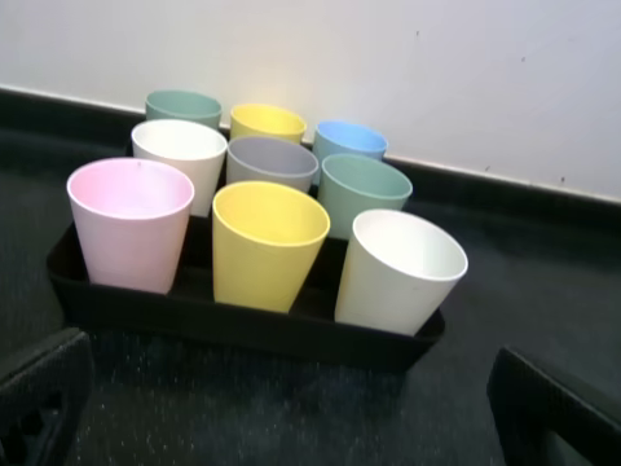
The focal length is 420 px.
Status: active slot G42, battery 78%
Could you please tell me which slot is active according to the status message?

Slot G42

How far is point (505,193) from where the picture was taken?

0.571 m

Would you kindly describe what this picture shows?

Nine plastic cups in pink, white, yellow, grey, green and blue stand in three rows in a black tray on a dark surface, with a pale wall behind them.

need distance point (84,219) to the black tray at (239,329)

0.118 m

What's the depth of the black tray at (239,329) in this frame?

0.273 m

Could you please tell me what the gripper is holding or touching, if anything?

Nothing

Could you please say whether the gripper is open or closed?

The gripper is open.

